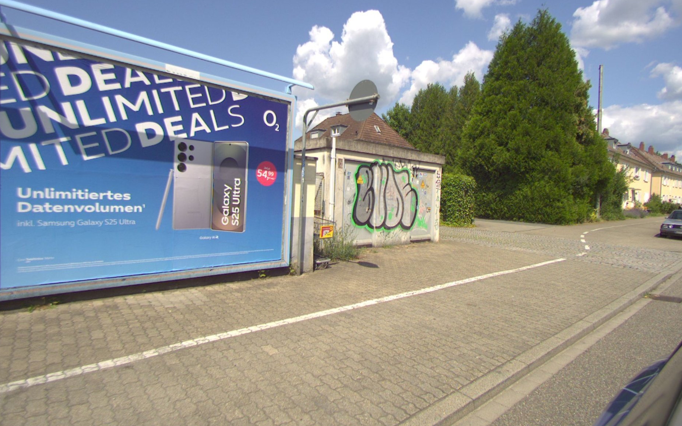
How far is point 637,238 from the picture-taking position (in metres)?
16.1

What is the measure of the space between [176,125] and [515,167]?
22261 mm

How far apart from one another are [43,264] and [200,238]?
1.81 m

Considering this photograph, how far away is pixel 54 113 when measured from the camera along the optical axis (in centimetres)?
414

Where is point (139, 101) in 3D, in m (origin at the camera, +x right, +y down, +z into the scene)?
(-2.61, -1.39, 4.69)

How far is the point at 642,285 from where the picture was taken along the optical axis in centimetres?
699

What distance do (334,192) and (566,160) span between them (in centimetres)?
1945

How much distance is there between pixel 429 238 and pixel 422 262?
11.5 ft

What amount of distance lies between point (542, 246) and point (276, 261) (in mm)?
9842

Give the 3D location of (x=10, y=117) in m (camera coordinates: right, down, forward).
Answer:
(-3.55, -0.99, 3.89)

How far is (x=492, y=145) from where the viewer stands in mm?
24736

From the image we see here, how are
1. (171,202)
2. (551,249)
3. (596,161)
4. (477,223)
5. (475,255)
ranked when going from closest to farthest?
(171,202)
(475,255)
(551,249)
(477,223)
(596,161)

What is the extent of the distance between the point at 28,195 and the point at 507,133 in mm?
24518

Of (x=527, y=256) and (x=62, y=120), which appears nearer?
(x=62, y=120)

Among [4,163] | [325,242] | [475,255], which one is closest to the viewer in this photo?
[4,163]

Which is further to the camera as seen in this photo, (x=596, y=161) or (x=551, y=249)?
(x=596, y=161)

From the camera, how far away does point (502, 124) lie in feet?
78.1

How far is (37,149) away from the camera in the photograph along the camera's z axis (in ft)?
13.4

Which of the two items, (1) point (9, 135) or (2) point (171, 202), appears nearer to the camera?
(1) point (9, 135)

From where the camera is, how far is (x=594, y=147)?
23531 millimetres

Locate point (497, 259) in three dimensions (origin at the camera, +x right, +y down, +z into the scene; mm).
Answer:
(3816, 1102, 8933)

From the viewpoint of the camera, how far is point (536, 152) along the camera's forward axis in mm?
22540

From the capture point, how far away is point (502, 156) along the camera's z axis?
2346 centimetres
